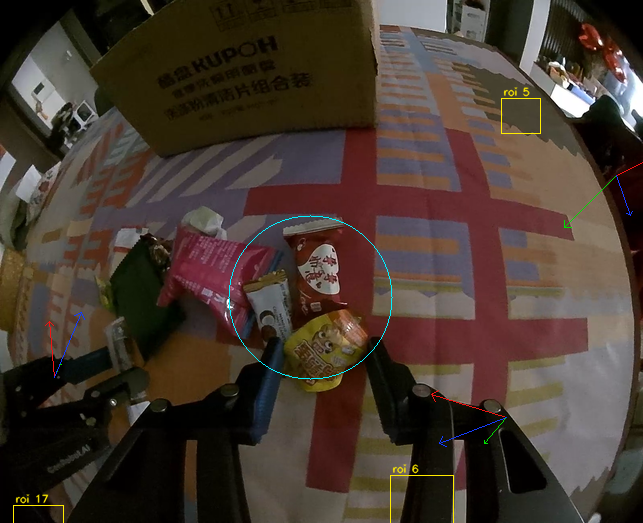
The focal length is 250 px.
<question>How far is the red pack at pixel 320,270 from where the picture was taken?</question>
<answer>0.126 m</answer>
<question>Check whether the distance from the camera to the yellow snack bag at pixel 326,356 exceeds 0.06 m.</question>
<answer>Yes</answer>
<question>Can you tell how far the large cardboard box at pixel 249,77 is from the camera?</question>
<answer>0.127 m</answer>
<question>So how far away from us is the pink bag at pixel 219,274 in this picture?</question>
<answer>0.131 m</answer>
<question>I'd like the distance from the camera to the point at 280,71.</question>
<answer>0.124 m</answer>
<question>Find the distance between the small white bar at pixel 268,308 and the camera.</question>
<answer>0.132 m</answer>
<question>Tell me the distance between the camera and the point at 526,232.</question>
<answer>0.132 m</answer>
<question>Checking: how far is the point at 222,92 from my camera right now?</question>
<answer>0.139 m</answer>
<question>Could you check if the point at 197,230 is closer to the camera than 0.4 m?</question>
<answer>Yes</answer>
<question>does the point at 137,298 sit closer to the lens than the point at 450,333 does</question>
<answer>No</answer>
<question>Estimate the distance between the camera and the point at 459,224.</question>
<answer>0.142 m</answer>
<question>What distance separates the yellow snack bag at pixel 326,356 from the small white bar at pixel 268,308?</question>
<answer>0.042 m</answer>
